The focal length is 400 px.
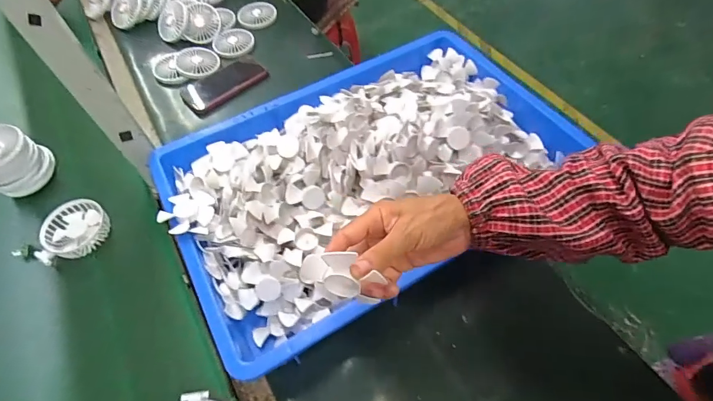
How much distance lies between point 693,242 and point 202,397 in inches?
20.12

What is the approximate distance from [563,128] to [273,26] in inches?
24.81

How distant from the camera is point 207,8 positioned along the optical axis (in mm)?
878

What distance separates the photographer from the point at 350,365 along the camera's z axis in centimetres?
49.0

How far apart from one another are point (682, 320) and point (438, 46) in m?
1.054

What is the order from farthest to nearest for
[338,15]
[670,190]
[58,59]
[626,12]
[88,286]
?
[626,12] > [338,15] > [88,286] > [58,59] > [670,190]

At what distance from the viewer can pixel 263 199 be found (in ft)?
1.742

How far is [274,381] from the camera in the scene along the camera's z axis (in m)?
0.484

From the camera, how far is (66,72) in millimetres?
464

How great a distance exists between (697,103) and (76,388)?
2134 mm

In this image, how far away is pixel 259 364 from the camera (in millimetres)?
428

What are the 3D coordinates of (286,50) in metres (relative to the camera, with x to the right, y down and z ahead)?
(-0.148, -0.314, 0.844)

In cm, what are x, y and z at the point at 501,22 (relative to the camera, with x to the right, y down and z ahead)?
(68.8, -84.5, 191.5)

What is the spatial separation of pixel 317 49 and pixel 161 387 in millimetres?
664

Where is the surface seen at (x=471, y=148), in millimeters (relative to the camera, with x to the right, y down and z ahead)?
(161, -72, 561)

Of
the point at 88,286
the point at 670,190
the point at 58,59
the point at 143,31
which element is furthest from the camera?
the point at 143,31

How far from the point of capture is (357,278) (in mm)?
327

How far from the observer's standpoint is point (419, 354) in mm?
501

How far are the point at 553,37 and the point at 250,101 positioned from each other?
5.011ft

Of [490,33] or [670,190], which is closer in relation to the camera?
[670,190]

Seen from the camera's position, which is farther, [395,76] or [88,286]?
[395,76]

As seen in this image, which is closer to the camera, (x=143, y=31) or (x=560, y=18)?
(x=143, y=31)

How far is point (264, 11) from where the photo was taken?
91.1 centimetres
